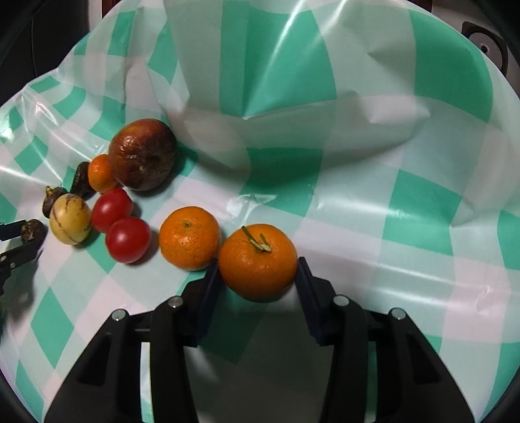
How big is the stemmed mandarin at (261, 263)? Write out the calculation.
Real span ~ 4.3 cm
Edges: (228, 237), (290, 286)
Apparent span = sqrt((290 - 228)**2 + (286 - 237)**2) = 79 px
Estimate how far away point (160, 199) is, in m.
0.164
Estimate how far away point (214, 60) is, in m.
0.060
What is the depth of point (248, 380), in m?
0.088
